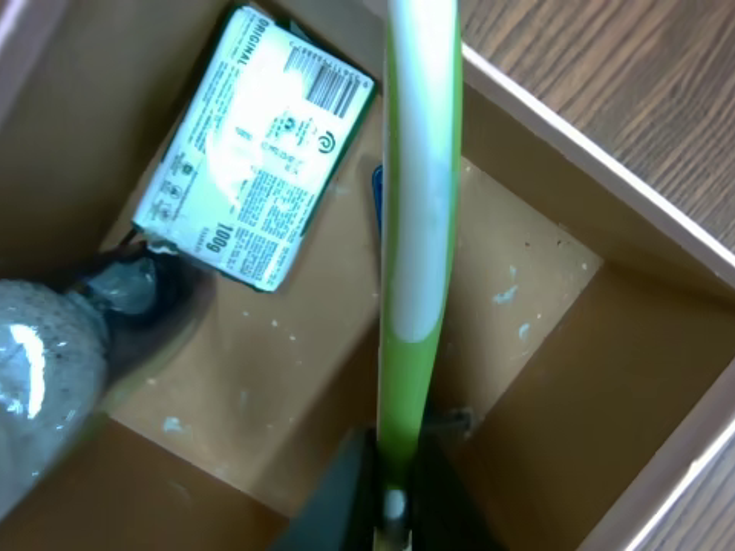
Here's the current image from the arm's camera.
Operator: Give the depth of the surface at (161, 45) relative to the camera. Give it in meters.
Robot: 0.152
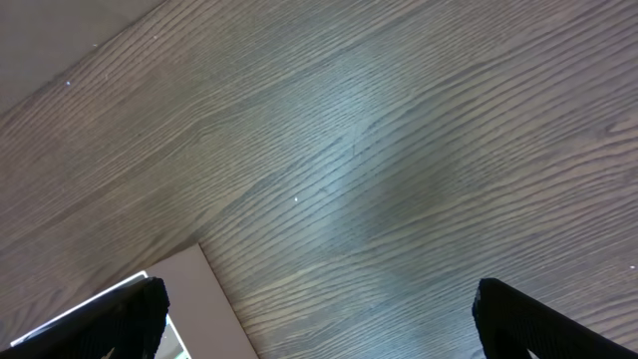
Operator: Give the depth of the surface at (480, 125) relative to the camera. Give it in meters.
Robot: 0.345
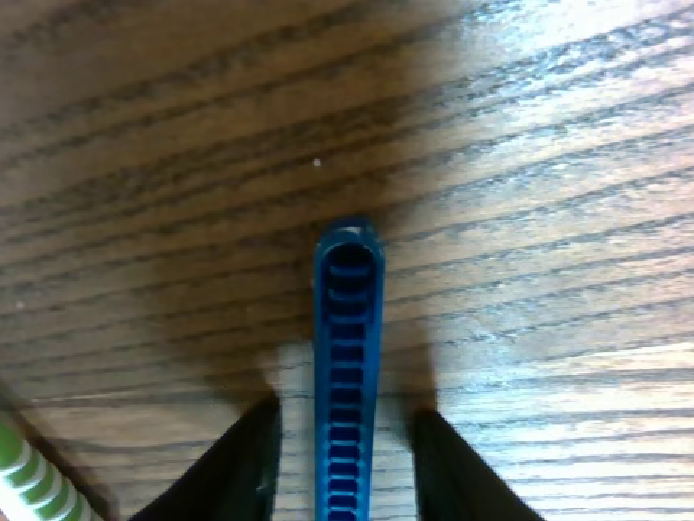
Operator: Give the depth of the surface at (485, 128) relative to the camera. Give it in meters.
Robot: 0.072
